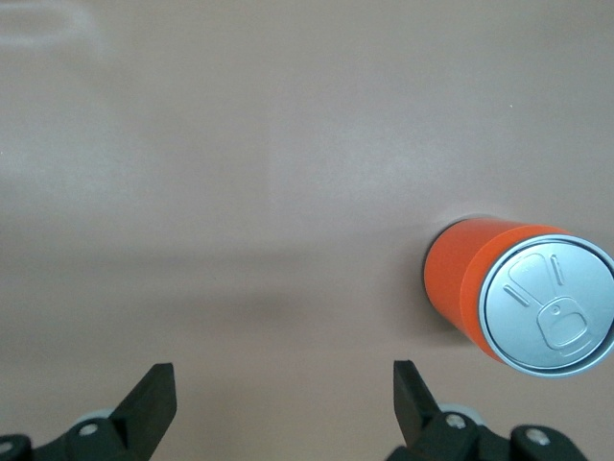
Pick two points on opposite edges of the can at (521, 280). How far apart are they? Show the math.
Real span ≈ 16.8 cm
Edge pixels: (511, 365), (529, 223)
Span in the image = √((529 − 511)² + (365 − 223)²) = 143 px
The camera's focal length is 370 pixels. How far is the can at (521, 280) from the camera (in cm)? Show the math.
Depth = focal length × real span ÷ span in the image = 370 × 16.8 ÷ 143 = 43.5 cm
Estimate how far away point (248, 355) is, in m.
0.65
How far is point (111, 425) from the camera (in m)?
0.11
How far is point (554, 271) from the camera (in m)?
0.41
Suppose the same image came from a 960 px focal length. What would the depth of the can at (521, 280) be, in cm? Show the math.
Depth = focal length × real span ÷ span in the image = 960 × 16.8 ÷ 143 = 112.8 cm
